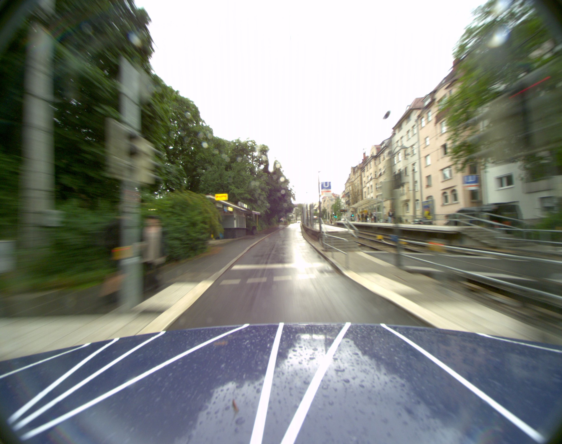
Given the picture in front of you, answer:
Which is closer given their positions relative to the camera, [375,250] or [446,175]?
[375,250]

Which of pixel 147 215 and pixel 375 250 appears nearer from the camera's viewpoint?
pixel 147 215

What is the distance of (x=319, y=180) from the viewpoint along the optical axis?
13.2m

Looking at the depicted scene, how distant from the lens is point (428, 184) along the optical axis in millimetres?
31846

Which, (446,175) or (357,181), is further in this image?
(357,181)

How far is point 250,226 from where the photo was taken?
80.9ft

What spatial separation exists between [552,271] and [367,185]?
55.4 m

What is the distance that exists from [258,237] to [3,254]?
15.2 meters

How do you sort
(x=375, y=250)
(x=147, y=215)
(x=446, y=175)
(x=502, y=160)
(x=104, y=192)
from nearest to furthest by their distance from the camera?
1. (x=502, y=160)
2. (x=147, y=215)
3. (x=104, y=192)
4. (x=375, y=250)
5. (x=446, y=175)

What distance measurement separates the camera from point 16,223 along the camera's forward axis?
6.43 m

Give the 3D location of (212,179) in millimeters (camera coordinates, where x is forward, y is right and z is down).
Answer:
(23372, -8224, -5246)

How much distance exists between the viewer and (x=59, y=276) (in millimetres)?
4715

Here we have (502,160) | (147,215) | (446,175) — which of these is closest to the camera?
(502,160)

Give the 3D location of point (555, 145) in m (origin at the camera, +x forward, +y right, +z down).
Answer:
(10.35, 14.32, -4.12)

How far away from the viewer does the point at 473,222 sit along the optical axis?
1294 cm

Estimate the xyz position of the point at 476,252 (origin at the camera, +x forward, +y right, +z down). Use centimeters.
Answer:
(980, 968, 141)

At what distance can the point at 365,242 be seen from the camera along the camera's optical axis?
16.5m

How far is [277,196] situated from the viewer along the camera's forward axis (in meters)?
33.6

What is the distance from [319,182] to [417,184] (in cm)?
3080

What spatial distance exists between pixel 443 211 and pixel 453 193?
9.66 feet

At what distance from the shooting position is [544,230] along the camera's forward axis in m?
12.5

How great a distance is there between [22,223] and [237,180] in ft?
59.6

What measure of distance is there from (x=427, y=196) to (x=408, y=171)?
7256 mm
